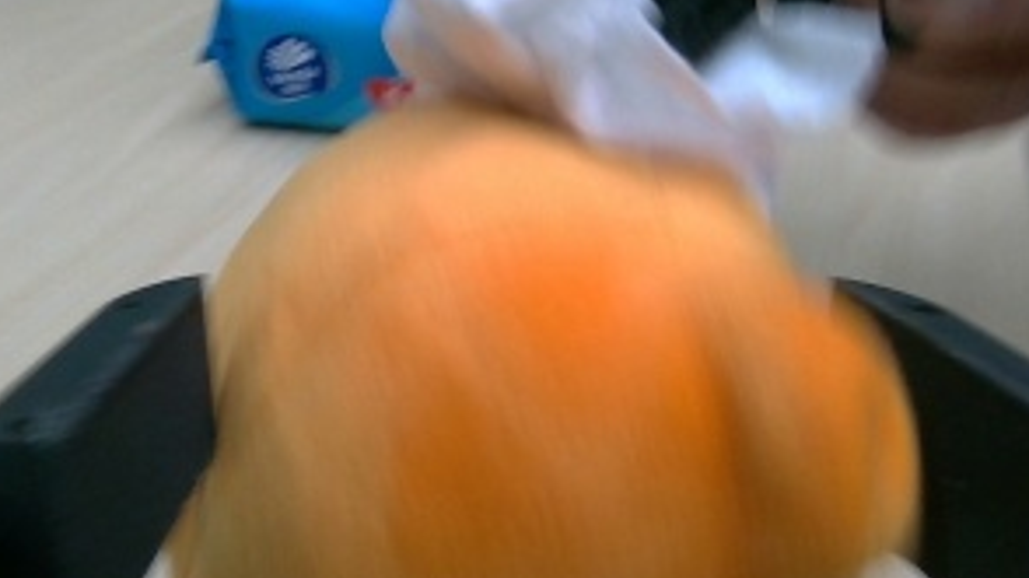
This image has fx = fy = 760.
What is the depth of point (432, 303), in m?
0.090
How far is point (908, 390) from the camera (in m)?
0.081
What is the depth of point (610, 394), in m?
0.072
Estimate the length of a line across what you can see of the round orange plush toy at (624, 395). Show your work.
Actual size ≈ 7.5 cm
Opposite edges: (218, 395), (901, 395)
Size in pixels = 901 - 218 = 683 px
